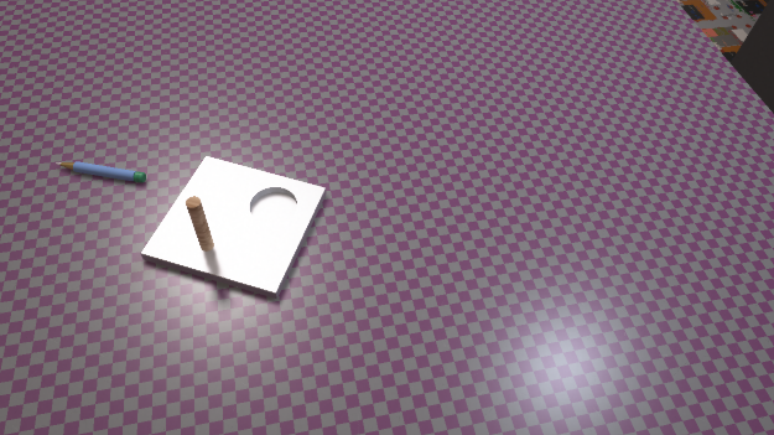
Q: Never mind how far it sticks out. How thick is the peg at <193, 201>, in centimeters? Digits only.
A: 1.2
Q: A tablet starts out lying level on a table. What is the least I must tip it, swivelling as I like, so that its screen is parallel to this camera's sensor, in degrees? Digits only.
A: 36
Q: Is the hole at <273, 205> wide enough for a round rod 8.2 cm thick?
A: no
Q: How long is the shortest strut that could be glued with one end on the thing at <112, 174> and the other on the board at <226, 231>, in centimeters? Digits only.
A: 4.3
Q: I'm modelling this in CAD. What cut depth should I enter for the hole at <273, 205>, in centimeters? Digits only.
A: 0.9
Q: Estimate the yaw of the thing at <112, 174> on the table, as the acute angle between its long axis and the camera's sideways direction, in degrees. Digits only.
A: 10
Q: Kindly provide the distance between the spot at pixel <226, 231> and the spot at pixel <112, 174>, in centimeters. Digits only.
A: 13.3
